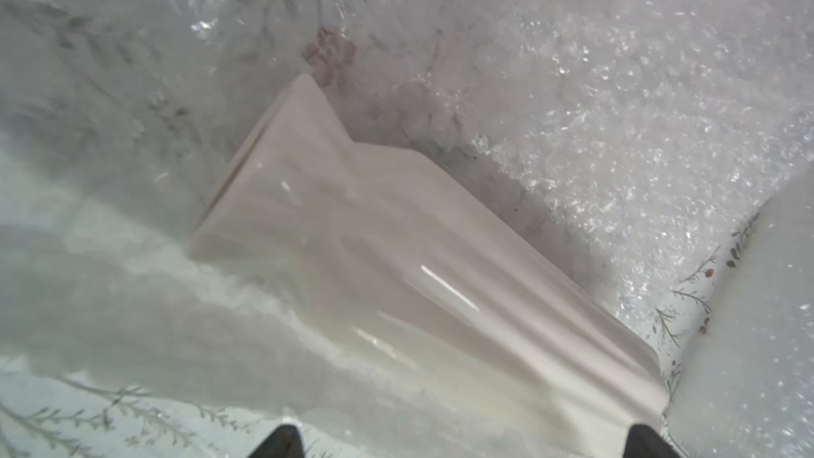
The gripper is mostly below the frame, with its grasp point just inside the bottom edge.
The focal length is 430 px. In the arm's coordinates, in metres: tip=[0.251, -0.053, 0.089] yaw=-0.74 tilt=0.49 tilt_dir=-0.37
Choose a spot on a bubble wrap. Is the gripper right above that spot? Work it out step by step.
Bubble wrap: pixel (646, 91)
Spot straight below the gripper: (375, 288)
Error right in the picture ≈ 0.131 m
Error up in the picture ≈ 0.066 m
Picture right, in the arm's axes = (cos(yaw), sin(yaw)) = (cos(-0.74), sin(-0.74)) = (0.738, -0.674)
Picture up, in the arm's axes = (-sin(yaw), cos(yaw)) = (0.674, 0.738)
Move = error right · picture right + error up · picture up = 0.131 · (0.738, -0.674) + 0.066 · (0.674, 0.738) = (0.141, -0.040) m
New position = tip + move = (0.251, -0.053) + (0.141, -0.040) = (0.392, -0.093) m
Length of the move = √(0.141² + (-0.040)²) = 0.147 m
Lined up (within 0.02 m)? 0.147 ≥ 0.02, so no
